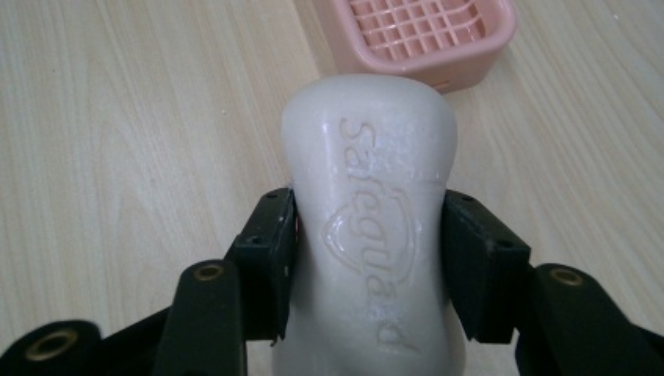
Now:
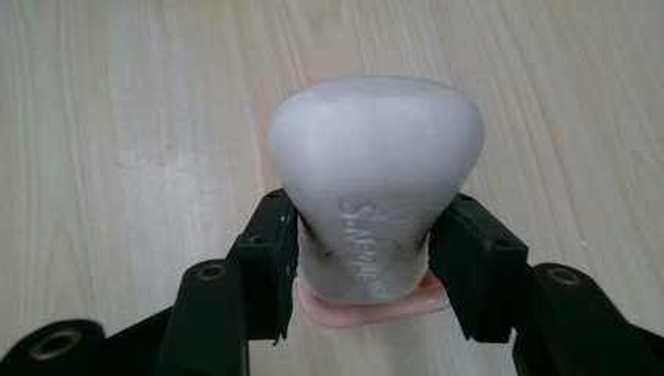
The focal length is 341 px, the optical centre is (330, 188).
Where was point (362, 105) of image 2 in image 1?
moved
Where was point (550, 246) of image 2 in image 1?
[584, 20]
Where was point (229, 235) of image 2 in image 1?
[266, 47]
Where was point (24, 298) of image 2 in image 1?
[66, 129]
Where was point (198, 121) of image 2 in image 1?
out of view
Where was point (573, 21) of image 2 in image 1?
out of view
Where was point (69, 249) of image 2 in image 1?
[105, 80]
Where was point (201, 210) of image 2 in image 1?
[234, 29]
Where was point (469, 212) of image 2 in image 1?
on the gripper
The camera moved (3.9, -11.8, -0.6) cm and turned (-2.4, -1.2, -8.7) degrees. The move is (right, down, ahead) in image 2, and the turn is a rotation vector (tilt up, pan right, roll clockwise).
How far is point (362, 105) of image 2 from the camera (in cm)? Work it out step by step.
Match in image 1: it moved, so can't triangulate
Depth ≈ 7.2 cm
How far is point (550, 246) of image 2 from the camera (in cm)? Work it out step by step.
Match in image 1: (584, 20)
Lens distortion: small
Without the rotation = (584, 20) rotated by (2.4, 1.2, 8.7) degrees = (625, 42)
Parallax in y = 42 - 246 = -204 px
Pixels from centre = 42 - 188 = -146 px
Depth = (focal length · move down - pixels from centre · move ahead) / parallax = (341 · (-11.8) - (-146) · (-0.6)) / (-204) = (-4023.8 - 87.6) / (-204) = -4111.4 / (-204) = 20.2 cm
